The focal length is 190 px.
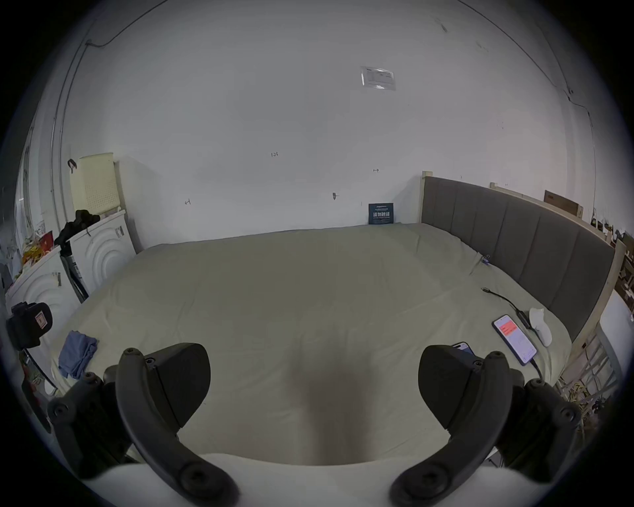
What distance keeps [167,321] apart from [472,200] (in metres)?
1.25

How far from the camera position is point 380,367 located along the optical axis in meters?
0.32

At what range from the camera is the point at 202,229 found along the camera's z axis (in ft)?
3.73

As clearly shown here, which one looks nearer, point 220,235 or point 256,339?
point 256,339

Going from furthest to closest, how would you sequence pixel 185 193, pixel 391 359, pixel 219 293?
pixel 185 193 > pixel 219 293 > pixel 391 359

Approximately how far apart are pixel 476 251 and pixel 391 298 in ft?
1.71

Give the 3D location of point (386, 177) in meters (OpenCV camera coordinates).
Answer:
(0.440, -0.488, 1.081)

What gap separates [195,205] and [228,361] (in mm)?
1113

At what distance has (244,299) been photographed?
53.2 cm

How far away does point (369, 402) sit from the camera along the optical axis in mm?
253

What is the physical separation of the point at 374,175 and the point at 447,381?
47.05 inches

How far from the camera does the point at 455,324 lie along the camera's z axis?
14.60 inches

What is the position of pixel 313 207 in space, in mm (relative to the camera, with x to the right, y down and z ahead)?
(-22, -285, 1136)

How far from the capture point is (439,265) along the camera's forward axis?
1.969 ft

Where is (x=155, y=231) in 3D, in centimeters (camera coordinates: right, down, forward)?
(-126.5, -17.8, 110.4)

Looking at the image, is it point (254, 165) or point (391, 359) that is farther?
point (254, 165)

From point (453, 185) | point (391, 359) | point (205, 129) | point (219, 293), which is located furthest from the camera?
point (205, 129)

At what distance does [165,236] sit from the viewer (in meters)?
1.13

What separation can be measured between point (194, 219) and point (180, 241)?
229 mm

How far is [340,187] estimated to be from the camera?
43.19 inches

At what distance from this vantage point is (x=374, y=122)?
0.93 m

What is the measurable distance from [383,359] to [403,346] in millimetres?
58

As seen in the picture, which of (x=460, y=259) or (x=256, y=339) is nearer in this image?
(x=256, y=339)
